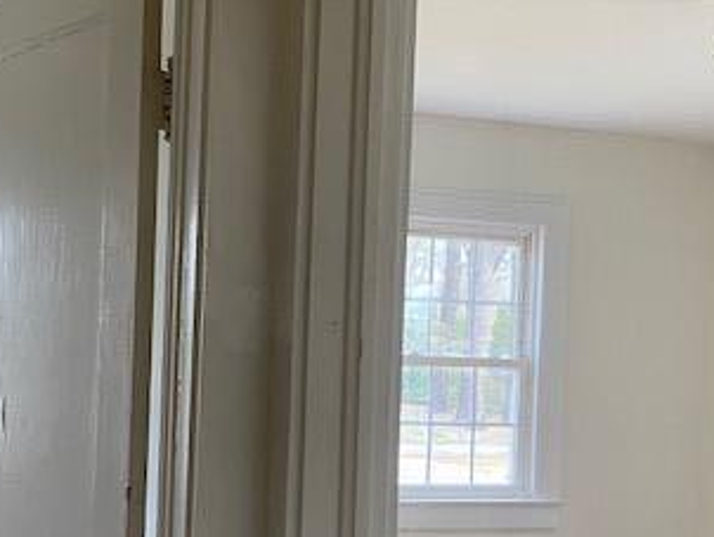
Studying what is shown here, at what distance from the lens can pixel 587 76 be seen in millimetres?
4420

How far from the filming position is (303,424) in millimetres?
1416

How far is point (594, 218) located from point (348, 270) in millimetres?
4146

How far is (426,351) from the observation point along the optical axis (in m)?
5.17

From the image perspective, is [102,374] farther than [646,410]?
No

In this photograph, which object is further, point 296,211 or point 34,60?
point 34,60

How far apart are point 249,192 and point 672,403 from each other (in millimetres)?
4486

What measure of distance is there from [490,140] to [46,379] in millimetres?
3771

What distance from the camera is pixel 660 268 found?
18.2 feet

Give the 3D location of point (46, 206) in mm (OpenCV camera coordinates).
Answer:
(-508, -101, 1748)

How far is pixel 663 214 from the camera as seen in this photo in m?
5.57

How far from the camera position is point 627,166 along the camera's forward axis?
5.51 meters

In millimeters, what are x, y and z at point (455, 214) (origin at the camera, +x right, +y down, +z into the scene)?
(444, -247, 5157)

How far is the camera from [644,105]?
4890mm

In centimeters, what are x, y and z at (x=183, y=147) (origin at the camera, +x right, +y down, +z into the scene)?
(-24, -17, 153)

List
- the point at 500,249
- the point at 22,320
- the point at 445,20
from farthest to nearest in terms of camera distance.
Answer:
the point at 500,249 → the point at 445,20 → the point at 22,320

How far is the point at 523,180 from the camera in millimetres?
5285

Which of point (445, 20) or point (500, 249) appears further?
point (500, 249)

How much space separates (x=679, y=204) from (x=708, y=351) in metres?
0.74

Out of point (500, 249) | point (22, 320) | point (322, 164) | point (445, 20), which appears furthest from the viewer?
point (500, 249)

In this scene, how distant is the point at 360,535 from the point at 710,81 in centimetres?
348

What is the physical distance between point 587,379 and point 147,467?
4.07 m

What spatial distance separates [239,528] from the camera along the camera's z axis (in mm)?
1460
